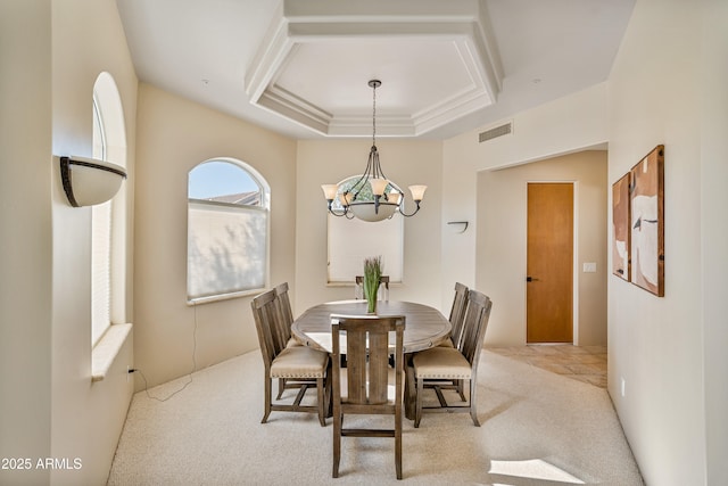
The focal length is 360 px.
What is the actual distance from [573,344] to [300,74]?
182 inches

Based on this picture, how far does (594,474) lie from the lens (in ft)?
7.13

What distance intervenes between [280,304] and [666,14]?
10.6ft

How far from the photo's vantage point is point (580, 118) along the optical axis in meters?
3.39

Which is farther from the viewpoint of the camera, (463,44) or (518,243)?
(518,243)

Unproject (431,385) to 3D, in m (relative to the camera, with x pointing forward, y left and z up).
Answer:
(3.19, -0.60, -1.25)

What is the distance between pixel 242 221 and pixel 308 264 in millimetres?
1126

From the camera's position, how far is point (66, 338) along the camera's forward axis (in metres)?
1.43

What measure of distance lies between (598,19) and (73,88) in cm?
302

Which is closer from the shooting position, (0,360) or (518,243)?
(0,360)

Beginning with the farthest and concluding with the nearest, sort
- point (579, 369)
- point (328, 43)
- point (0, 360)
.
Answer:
point (579, 369)
point (328, 43)
point (0, 360)

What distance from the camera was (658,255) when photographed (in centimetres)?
183

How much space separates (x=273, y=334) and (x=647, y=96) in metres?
3.02

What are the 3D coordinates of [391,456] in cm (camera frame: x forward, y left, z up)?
(234, -18, -138)

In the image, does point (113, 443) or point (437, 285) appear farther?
point (437, 285)

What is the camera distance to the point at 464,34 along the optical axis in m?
2.34

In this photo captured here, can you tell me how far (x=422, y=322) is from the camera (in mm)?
2986

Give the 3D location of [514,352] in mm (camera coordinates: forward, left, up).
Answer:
(4516, -1880, -1362)

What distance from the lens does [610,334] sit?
310 centimetres

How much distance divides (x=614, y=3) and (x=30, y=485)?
3.63m

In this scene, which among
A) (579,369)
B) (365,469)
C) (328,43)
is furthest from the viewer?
(579,369)

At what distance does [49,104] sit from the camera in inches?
49.4

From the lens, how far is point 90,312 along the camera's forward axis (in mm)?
1842
